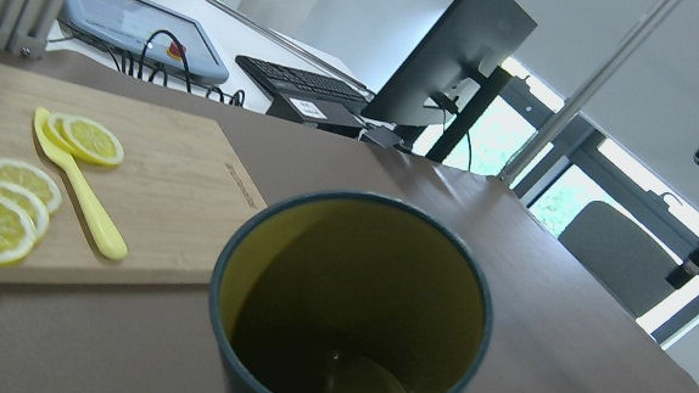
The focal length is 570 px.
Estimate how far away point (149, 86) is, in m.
0.680
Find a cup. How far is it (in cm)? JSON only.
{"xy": [351, 304], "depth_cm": 20.7}
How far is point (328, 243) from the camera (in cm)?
19.1
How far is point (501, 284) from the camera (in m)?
0.901
